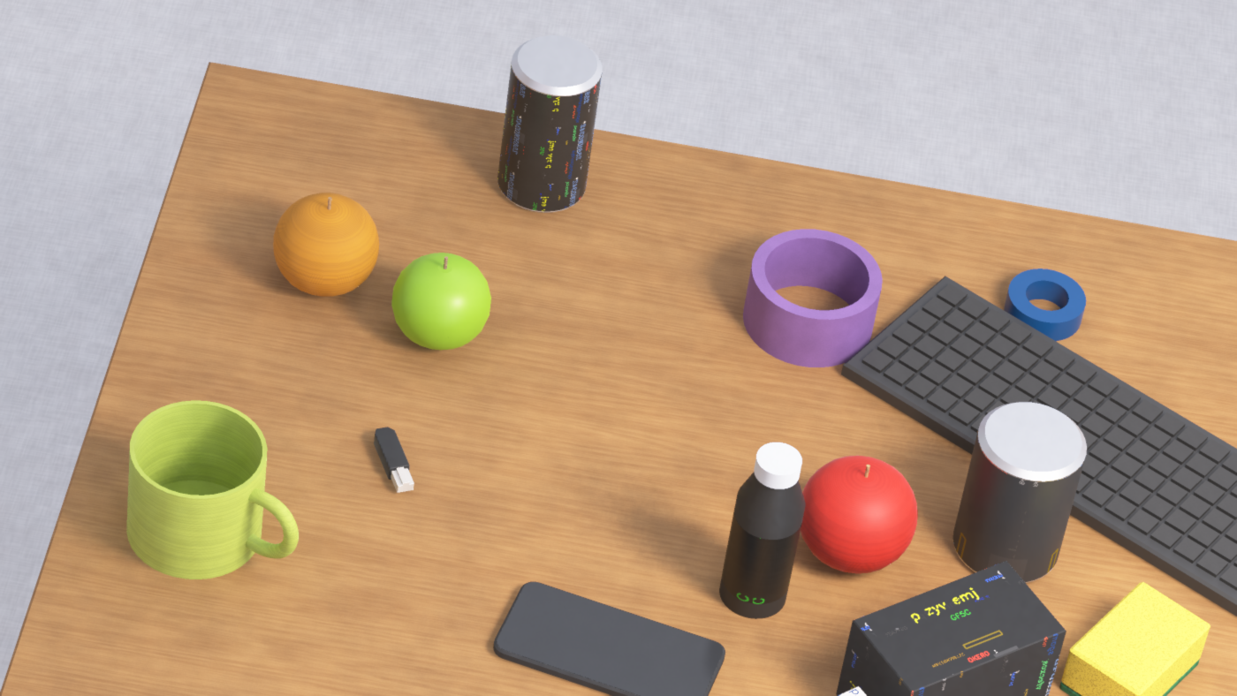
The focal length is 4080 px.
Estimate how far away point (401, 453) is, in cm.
280.5
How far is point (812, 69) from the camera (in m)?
4.324
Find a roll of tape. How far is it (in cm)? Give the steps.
Location: (1051, 291)
Endpoints: (1013, 279), (1080, 319)
Apparent size = sqrt((1080 - 1013)^2 + (319 - 279)^2) = 78 px
True size: about 5.9 cm
Depth = focal length * true size / apparent size = 4080 * 5.9 / 78 = 308.6 cm
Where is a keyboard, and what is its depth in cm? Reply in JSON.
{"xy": [1127, 434], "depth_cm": 289.0}
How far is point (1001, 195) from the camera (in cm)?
421.1
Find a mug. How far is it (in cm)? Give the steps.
Location: (201, 492)
Endpoints: (175, 402), (224, 574)
Apparent size = sqrt((224 - 175)^2 + (574 - 402)^2) = 179 px
True size: about 11.9 cm
Depth = focal length * true size / apparent size = 4080 * 11.9 / 179 = 271.2 cm
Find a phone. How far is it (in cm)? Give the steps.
Location: (605, 646)
Endpoints: (506, 615), (712, 684)
Apparent size = sqrt((712 - 506)^2 + (684 - 615)^2) = 217 px
True size: about 14.5 cm
Depth = focal length * true size / apparent size = 4080 * 14.5 / 217 = 272.6 cm
